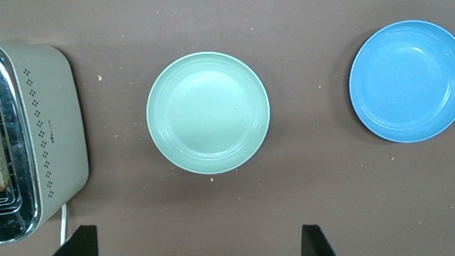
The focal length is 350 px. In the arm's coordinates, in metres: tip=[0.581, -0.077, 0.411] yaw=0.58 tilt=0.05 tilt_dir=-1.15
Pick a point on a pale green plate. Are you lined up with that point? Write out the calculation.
Pale green plate: at (208, 112)
Spot straight below the gripper: (218, 105)
Gap right in the image ≈ -0.017 m
Gap up in the image ≈ -0.011 m
Image right, in the arm's axes = (cos(yaw), sin(yaw)) = (cos(0.58), sin(0.58)) = (0.836, 0.548)
Image up, in the arm's axes = (-sin(yaw), cos(yaw)) = (-0.548, 0.836)
Move = gap right × image right + gap up × image up = -0.017 × (0.836, 0.548) + (-0.011) × (-0.548, 0.836) = (-0.008, -0.019) m
New position = tip + move = (0.581, -0.077) + (-0.008, -0.019) = (0.573, -0.096) m
Distance to move = √((-0.008)² + (-0.019)²) = 0.021 m
Lined up (within 0.02 m)? 0.021 ≥ 0.02, so no
